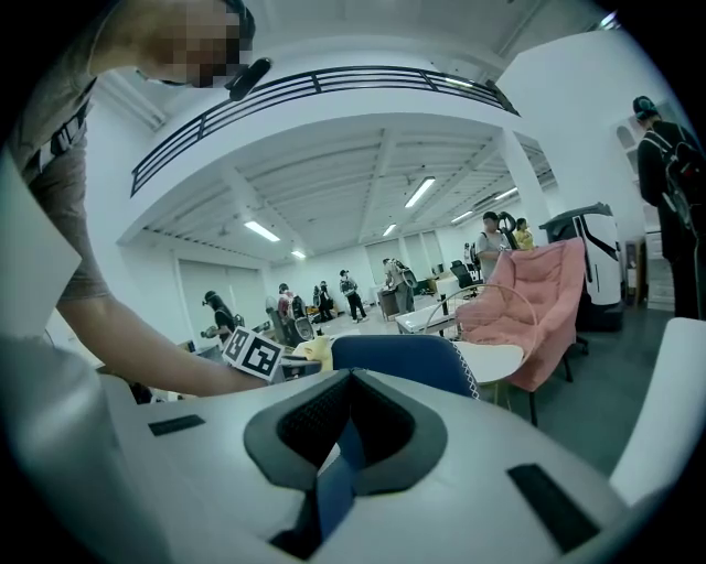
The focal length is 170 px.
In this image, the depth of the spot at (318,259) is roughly 5.144 meters.
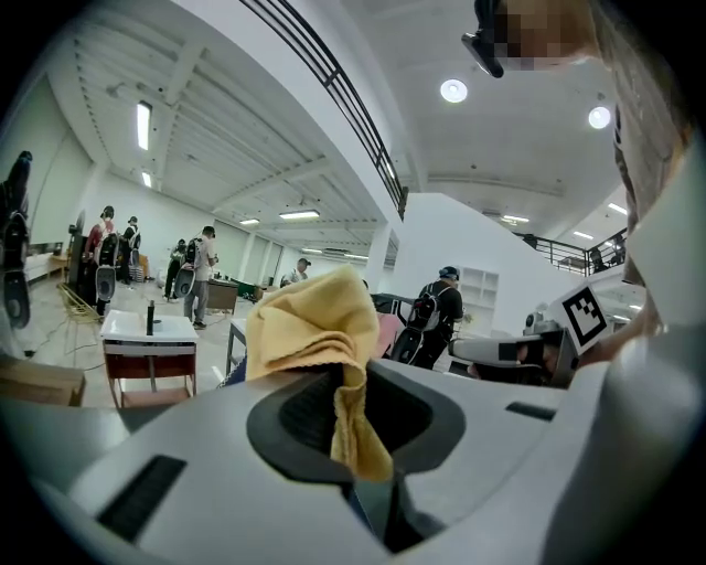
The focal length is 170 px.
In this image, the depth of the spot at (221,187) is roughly 2.944 meters.
